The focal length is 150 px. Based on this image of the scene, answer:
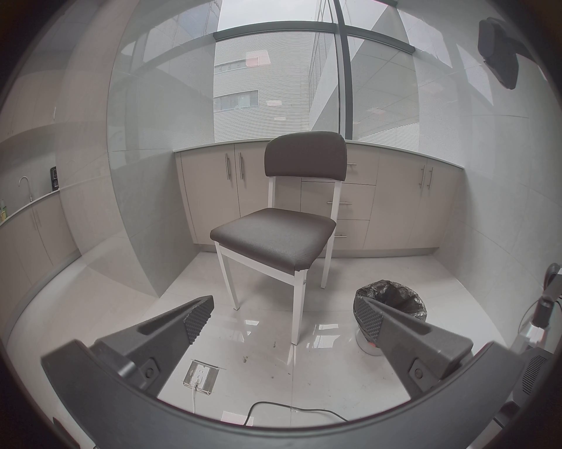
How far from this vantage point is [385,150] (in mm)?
705

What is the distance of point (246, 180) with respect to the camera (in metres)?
0.85

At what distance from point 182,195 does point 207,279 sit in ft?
1.91

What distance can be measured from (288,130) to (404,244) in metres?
1.30

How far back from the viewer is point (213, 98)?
108.1 centimetres

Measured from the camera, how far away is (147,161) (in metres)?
0.59

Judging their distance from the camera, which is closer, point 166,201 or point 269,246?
point 269,246

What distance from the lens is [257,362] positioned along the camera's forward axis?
461 millimetres

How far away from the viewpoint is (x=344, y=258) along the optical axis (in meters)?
1.08

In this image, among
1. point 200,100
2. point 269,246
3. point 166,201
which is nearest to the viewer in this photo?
point 269,246

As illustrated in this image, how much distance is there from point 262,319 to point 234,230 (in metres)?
0.46

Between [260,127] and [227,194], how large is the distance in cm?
72.6

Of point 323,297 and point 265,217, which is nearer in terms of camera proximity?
point 265,217

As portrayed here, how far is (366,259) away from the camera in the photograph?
1.06 m

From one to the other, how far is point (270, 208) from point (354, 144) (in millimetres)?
571

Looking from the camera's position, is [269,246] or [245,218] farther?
[245,218]

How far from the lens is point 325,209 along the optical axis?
88.5 cm

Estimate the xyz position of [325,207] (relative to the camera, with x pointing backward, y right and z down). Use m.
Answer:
(-0.878, 0.266, -0.106)

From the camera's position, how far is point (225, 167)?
817 mm

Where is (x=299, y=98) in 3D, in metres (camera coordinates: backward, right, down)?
(-1.032, 0.151, -1.062)

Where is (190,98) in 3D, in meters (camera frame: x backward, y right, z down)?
(-0.795, -0.657, -0.918)

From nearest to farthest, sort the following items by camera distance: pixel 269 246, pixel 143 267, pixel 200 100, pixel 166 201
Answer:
pixel 269 246
pixel 143 267
pixel 166 201
pixel 200 100

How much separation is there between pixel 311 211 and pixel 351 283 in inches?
19.98
